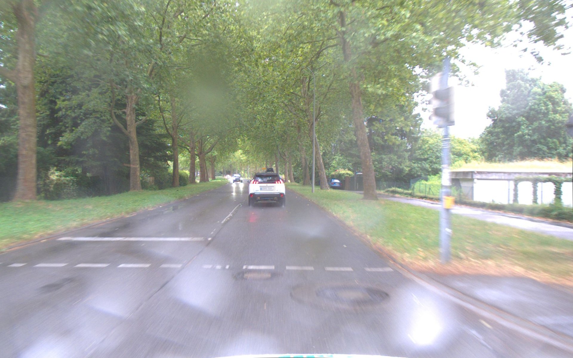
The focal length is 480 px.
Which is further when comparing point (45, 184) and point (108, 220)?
point (45, 184)

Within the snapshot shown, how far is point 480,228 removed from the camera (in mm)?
12077

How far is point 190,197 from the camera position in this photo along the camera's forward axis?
1139 inches

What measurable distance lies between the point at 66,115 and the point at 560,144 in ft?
176

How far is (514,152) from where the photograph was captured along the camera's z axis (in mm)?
59182

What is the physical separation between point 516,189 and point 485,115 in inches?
1172

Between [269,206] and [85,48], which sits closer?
[85,48]

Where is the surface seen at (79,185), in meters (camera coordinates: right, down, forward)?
(-15.88, 0.68, 36.11)

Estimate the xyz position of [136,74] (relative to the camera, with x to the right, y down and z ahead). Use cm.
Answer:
(-745, -466, 2319)

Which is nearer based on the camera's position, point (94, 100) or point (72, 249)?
point (72, 249)

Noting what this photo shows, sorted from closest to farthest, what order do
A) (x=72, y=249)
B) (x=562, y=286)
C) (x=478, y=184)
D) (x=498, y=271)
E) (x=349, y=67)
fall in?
(x=562, y=286) → (x=498, y=271) → (x=72, y=249) → (x=349, y=67) → (x=478, y=184)

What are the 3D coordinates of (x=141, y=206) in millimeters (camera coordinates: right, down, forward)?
(-6198, 1209, 20014)

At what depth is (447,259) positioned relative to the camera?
318 inches

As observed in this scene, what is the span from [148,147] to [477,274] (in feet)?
141

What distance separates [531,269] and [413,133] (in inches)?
1782

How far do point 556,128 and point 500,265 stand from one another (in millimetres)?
57223

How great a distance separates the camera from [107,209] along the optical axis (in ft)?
55.5

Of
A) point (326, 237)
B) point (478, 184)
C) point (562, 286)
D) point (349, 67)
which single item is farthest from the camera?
point (478, 184)

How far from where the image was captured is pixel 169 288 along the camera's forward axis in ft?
21.1

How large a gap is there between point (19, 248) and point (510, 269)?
9295 mm

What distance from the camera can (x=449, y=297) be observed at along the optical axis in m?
6.20

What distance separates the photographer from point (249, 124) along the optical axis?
64.7 m

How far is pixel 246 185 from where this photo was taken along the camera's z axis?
22140mm
